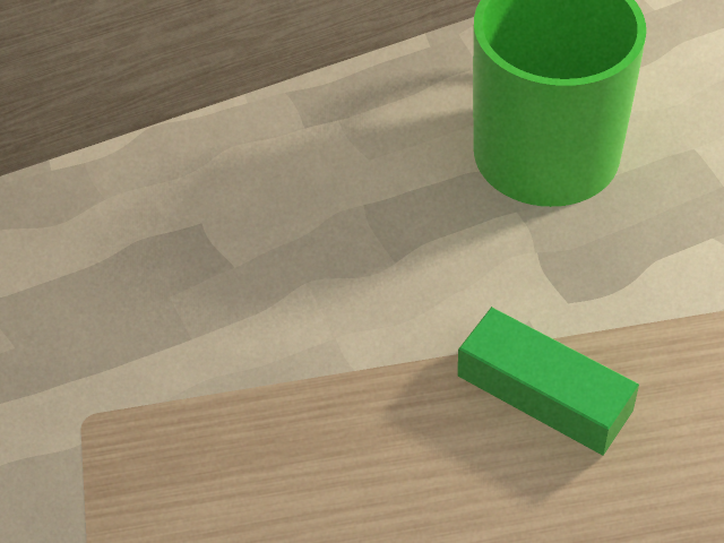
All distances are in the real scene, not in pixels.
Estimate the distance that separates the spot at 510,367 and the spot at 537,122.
13.5 centimeters
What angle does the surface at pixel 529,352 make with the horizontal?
0°
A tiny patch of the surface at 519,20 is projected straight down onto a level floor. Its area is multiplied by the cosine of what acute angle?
89°
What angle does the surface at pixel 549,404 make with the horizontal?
89°
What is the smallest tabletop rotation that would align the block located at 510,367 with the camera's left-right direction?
35°
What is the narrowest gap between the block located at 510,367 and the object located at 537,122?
9.4 centimeters
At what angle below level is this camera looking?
52°
